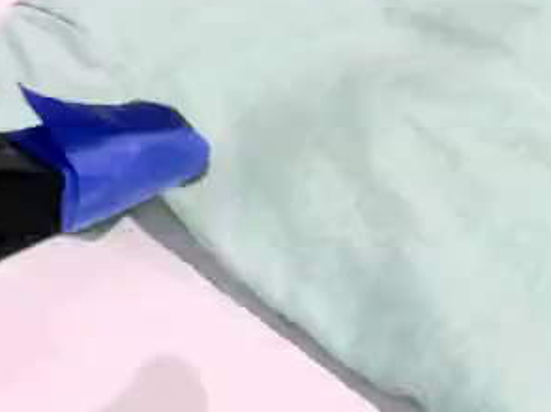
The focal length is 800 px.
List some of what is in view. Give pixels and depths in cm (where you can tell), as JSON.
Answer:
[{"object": "sleeve", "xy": [81, 19]}, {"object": "table", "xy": [175, 319], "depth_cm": 15.5}]

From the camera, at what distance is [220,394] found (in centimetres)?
14.1

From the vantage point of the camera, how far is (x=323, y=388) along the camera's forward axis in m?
0.141

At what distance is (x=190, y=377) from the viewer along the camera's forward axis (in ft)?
0.473

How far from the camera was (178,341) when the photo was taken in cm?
15.1

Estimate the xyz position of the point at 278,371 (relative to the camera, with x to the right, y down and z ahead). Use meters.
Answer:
(0.000, 0.032, 0.144)

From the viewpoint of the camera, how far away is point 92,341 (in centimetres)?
15.2

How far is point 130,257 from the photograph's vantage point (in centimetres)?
16.9

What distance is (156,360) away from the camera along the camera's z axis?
0.485ft

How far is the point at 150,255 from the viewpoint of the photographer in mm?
169
